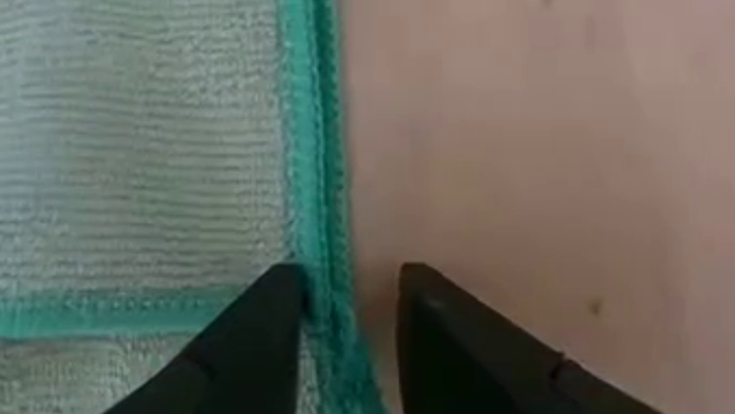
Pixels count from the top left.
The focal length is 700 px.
Q: So how far away from us is pixel (417, 100) in this picture?
A: 3.4 centimeters
B: 11.4 centimeters
C: 20.9 centimeters
D: 6.3 centimeters
A: B
Q: Depth of pixel (308, 76) from the viewer?
A: 11.3 centimeters
B: 5.6 centimeters
C: 44.9 centimeters
D: 22.5 centimeters
A: A
Q: Determine the distance from pixel (729, 191) to pixel (308, 76).
A: 6.6 centimeters
B: 3.7 centimeters
A: A
